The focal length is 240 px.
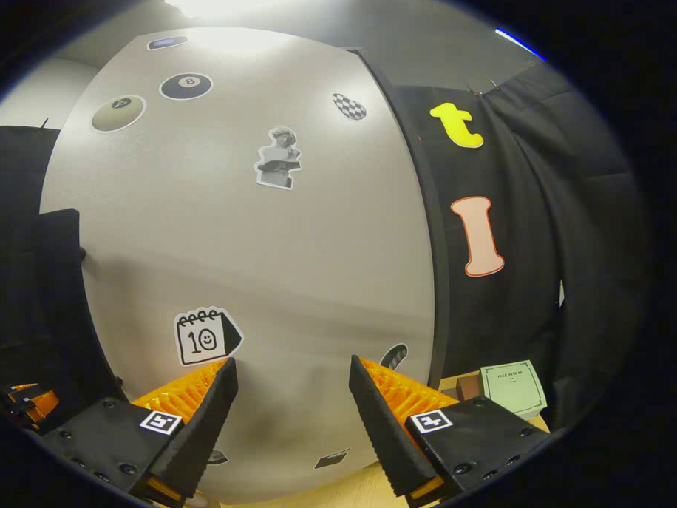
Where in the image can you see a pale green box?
[509, 387]

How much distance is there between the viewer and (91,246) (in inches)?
3.05

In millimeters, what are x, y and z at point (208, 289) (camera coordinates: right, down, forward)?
(-79, 25, 127)

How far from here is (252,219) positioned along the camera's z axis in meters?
0.153

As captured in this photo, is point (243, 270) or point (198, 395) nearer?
point (198, 395)

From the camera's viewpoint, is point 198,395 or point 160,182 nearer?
point 198,395

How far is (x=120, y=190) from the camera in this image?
92 millimetres

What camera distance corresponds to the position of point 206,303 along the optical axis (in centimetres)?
12.5

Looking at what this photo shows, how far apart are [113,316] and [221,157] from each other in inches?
5.52

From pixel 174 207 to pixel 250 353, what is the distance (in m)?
0.121

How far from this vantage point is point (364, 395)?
111 millimetres

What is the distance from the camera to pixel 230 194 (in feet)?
0.470

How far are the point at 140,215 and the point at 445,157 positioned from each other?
747 millimetres

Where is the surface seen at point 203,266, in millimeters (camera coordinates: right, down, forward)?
(-81, 8, 127)

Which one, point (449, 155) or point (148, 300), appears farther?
point (449, 155)

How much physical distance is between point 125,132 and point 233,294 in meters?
0.156

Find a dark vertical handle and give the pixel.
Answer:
[58, 287]

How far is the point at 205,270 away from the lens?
0.128m

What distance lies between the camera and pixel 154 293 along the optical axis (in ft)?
0.340
